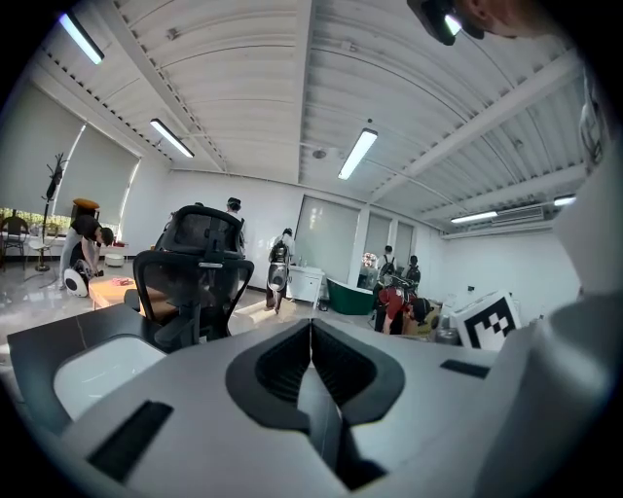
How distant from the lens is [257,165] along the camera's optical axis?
299.3 centimetres

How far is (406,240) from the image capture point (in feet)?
12.63

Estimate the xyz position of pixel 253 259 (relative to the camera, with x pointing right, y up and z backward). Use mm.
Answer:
(-1335, -255, -3258)

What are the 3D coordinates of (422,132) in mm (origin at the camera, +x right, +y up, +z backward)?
(1427, 1483, -1312)

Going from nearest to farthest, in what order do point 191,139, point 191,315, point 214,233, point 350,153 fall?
point 191,315, point 214,233, point 350,153, point 191,139

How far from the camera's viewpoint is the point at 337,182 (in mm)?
3181

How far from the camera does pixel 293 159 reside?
259.7cm

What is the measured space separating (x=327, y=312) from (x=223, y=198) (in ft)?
11.71

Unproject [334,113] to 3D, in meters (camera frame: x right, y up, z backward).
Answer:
(0.288, 1.695, -1.444)

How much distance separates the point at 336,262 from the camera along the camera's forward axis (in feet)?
11.90

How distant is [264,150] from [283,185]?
108.8 cm

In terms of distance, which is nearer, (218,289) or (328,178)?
(218,289)

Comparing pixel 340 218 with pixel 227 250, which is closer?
pixel 227 250

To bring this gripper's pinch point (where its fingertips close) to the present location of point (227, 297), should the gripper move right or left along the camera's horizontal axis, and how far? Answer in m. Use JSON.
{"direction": "left", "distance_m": 0.410}

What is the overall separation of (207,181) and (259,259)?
2476 millimetres

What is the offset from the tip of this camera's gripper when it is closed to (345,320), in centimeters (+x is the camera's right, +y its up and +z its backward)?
(62.7, -131.2, -245.6)

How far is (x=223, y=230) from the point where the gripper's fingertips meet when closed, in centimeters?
58.8

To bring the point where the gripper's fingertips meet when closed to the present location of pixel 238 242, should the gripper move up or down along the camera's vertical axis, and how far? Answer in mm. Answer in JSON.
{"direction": "up", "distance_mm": 80}

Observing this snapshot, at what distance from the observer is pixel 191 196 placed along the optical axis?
10.026ft

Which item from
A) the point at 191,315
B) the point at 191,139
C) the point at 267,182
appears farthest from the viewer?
the point at 267,182

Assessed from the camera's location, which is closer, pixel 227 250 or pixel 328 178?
pixel 227 250

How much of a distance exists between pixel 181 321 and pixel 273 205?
340.4 cm

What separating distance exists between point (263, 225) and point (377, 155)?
2728mm

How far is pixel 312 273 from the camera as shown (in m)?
2.95

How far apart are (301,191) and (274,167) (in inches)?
33.50

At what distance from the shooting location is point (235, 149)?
8.019 ft

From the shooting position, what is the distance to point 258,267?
3.27m
